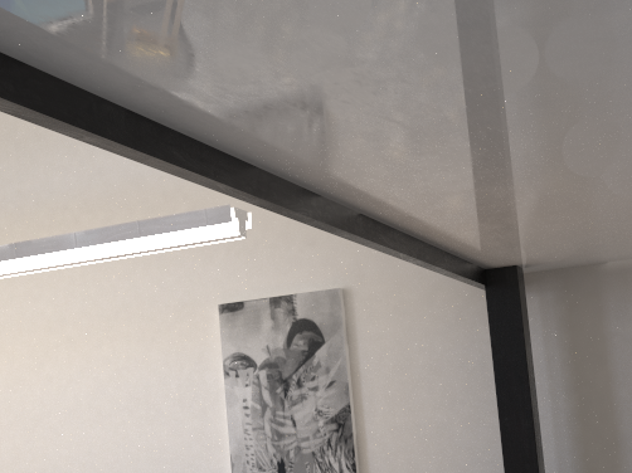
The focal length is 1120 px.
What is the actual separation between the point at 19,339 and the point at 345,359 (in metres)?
2.17

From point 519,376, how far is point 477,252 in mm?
800

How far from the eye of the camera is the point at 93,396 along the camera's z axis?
6.57 m

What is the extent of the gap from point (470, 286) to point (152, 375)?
192cm

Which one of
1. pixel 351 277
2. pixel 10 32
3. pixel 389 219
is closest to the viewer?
pixel 10 32

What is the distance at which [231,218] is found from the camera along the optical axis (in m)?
4.54

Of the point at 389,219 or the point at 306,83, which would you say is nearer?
the point at 306,83

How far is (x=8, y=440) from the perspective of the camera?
22.2 ft

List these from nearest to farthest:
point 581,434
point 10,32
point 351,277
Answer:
point 10,32 → point 581,434 → point 351,277

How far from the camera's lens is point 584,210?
161 inches

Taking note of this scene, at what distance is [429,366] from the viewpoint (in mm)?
5872

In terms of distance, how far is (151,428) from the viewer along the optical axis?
6.41 metres

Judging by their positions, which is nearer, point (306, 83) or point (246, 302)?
point (306, 83)

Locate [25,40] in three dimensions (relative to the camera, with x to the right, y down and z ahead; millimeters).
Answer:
(-493, -333, 1888)

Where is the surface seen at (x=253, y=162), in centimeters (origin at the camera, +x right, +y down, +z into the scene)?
(-16, -19, 290)

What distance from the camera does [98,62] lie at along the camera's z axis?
2032 millimetres

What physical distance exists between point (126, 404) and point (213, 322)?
0.74 meters

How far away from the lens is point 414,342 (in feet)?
19.4

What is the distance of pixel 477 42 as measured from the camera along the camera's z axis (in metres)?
2.16

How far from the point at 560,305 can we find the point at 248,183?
10.4ft

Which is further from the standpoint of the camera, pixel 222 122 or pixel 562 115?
pixel 562 115

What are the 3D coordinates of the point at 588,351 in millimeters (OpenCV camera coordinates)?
(1328, 570, 5606)

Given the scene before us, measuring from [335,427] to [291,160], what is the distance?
129 inches
